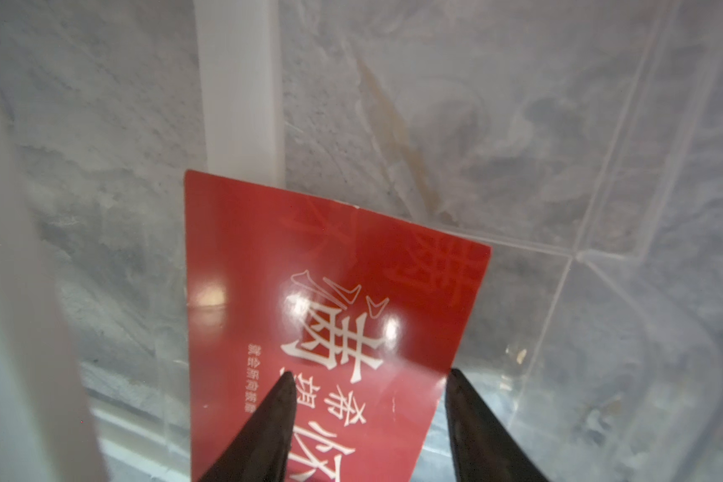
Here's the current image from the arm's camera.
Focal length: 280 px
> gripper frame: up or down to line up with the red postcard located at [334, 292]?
up
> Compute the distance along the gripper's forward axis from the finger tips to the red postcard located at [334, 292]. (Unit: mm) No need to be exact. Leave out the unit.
9
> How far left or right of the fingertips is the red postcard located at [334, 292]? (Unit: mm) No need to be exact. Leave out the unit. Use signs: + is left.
13
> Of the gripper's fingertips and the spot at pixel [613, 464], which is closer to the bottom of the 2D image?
the spot at pixel [613, 464]
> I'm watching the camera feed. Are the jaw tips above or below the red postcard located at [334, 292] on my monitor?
below
